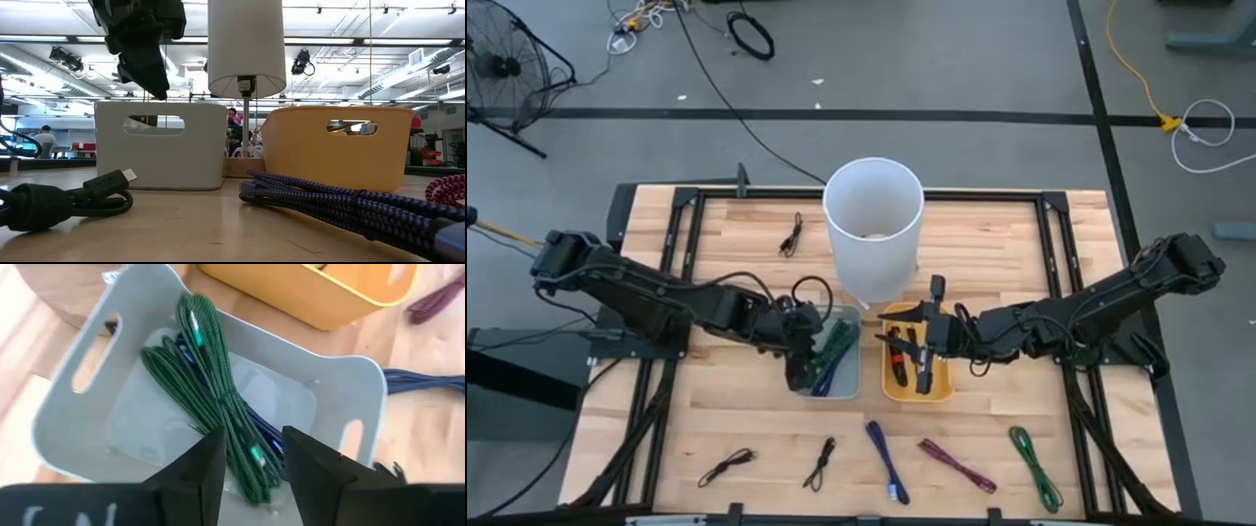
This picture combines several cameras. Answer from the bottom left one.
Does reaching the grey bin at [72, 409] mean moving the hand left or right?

From what I can see, left.

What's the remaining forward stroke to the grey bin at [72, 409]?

Approximately 4.4 cm.

